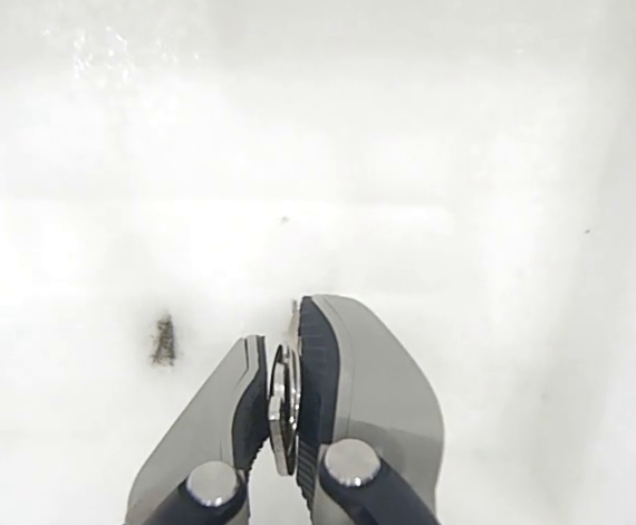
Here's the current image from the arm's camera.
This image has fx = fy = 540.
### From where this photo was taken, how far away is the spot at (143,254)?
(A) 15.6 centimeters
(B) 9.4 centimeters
A

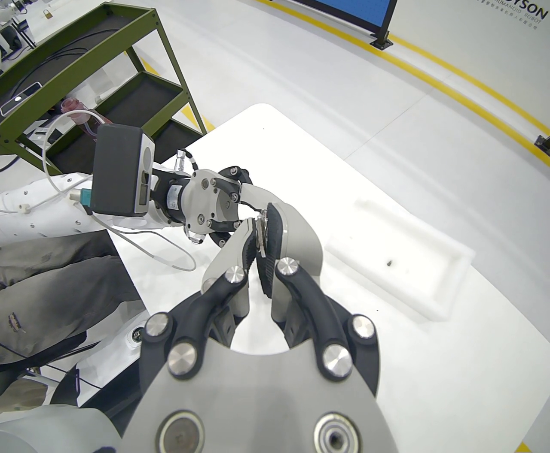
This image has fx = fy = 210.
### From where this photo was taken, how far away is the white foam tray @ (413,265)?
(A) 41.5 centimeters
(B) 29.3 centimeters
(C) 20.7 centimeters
A

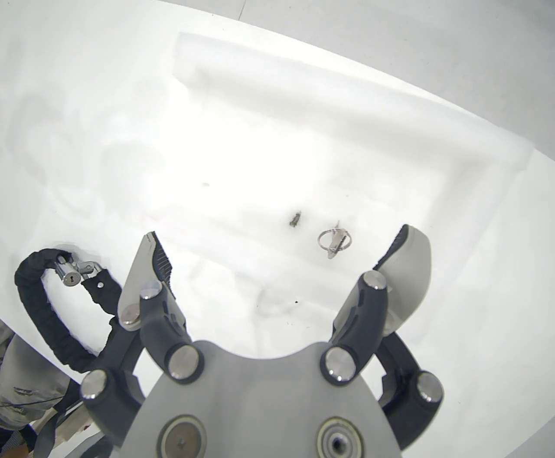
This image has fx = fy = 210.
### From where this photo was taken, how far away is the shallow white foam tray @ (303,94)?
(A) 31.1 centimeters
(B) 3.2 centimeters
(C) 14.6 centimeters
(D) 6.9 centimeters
C

